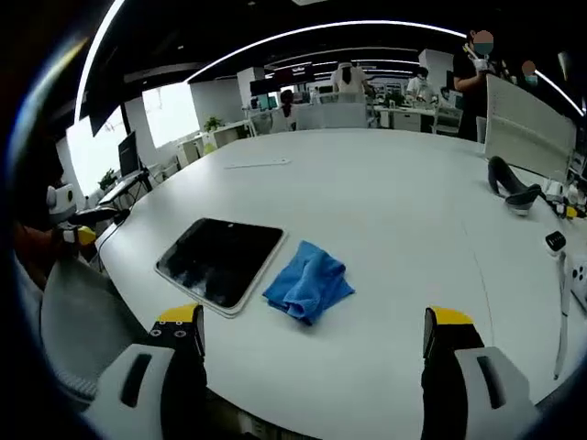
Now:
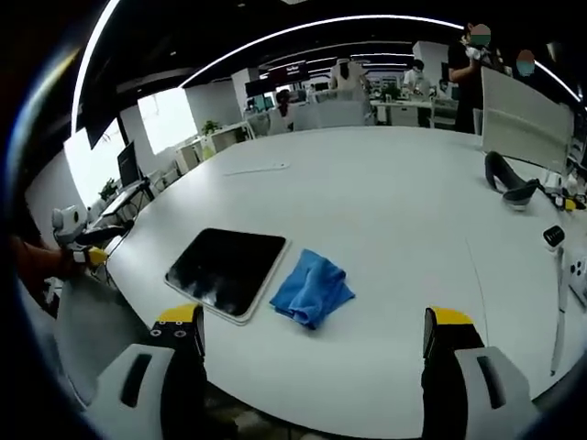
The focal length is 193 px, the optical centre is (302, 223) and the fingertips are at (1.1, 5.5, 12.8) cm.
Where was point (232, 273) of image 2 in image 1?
[226, 264]
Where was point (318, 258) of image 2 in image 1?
[317, 251]
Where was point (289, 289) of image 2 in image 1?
[284, 281]
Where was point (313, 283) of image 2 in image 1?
[310, 276]
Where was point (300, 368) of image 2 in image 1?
[293, 367]
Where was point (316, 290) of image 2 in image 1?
[314, 282]
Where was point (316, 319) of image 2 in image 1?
[313, 314]
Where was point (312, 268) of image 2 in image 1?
[310, 261]
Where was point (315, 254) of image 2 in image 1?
[314, 246]
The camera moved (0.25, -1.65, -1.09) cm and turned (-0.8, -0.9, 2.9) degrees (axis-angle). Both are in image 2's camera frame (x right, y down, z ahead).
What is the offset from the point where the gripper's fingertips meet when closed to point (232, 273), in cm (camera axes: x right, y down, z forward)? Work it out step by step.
Match in image 1: (226, 264)
Lens distortion: small
With the camera's turn undone = (226, 264) rotated by (0.8, 0.9, -2.9) degrees = (232, 265)
Shift in y = 265 - 273 = -8 px, too small to triangulate
Depth by eye ≈ 28.5 cm
Right of the camera ≈ -11.1 cm
Down from the camera ≈ 8.0 cm
Offset = (right, down, depth) - fingertips = (-11.1, 8.0, 28.5) - (1.1, 5.5, 12.8) = (-12.2, 2.5, 15.7) cm
Would closing now pinch that exact spot? no
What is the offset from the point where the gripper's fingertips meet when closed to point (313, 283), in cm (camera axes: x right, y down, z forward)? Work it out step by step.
Match in image 1: (310, 276)
Lens distortion: too large to triangulate
Depth by eye ≈ 21.8 cm
Right of the camera ≈ 1.2 cm
Down from the camera ≈ 7.1 cm
Offset = (right, down, depth) - fingertips = (1.2, 7.1, 21.8) - (1.1, 5.5, 12.8) = (0.1, 1.6, 9.0) cm
Would closing now pinch that exact spot? no
